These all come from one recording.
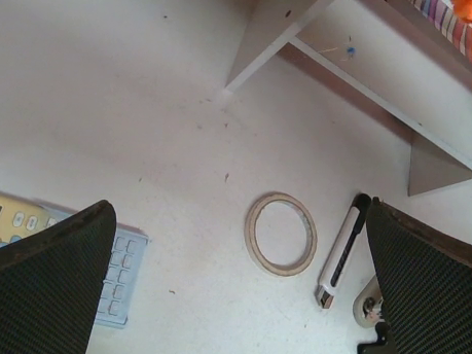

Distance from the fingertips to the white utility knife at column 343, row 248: 15 in.
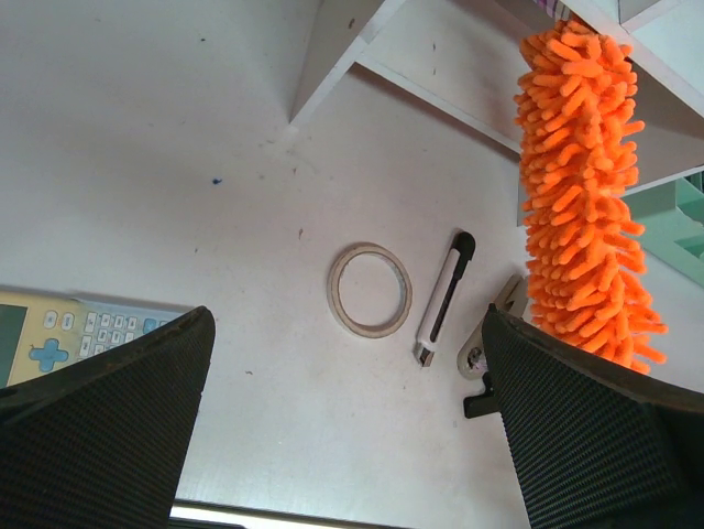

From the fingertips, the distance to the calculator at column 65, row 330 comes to 10 in.
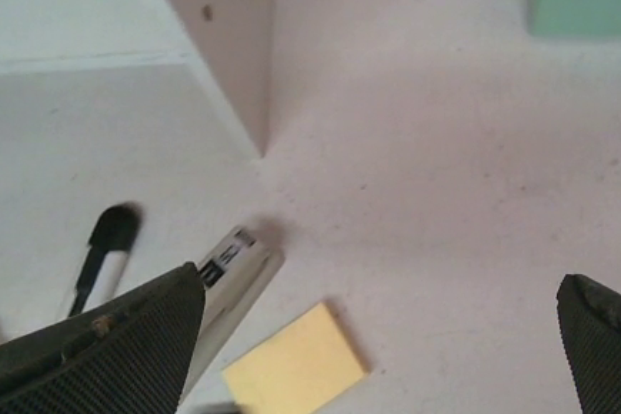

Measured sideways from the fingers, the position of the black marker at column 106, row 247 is 7 in to the left.
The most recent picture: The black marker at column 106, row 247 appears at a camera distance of 14 in.
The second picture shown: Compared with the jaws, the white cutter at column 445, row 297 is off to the right.
